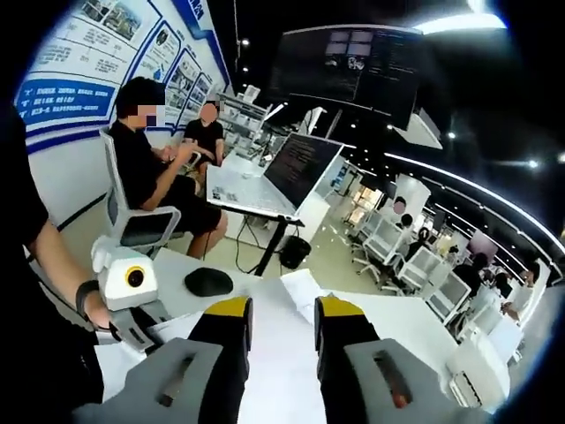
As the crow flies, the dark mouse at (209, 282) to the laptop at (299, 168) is 42.1 centimetres.
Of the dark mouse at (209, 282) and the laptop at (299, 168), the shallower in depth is the dark mouse.
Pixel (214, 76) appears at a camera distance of 297.6 centimetres.
